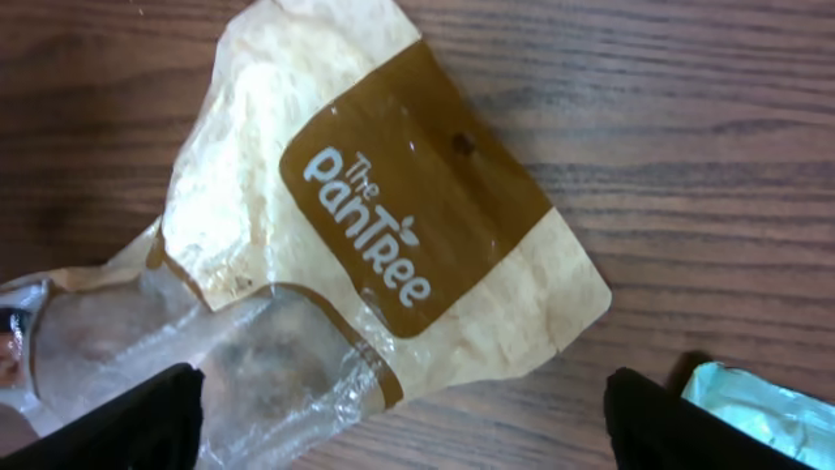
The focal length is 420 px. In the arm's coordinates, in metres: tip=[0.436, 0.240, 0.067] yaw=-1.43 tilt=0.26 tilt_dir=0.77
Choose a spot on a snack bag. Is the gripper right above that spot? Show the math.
Snack bag: pixel (358, 269)
Spot straight below the gripper: (434, 314)
Gap right in the picture ~ -0.023 m
Gap up in the picture ~ 0.015 m
Picture right, in the arm's axes = (cos(yaw), sin(yaw)) = (cos(-1.43), sin(-1.43)) = (0.140, -0.990)
Picture up, in the arm's axes = (-sin(yaw), cos(yaw)) = (0.990, 0.140)
Move = gap right * picture right + gap up * picture up = -0.023 * (0.140, -0.990) + 0.015 * (0.990, 0.140) = (0.012, 0.025) m
New position = tip + move = (0.436, 0.240) + (0.012, 0.025) = (0.448, 0.265) m
Length of the move = sqrt(0.012**2 + 0.025**2) = 0.028 m
Lined up (within 0.02 m)? 0.028 >= 0.02, so no
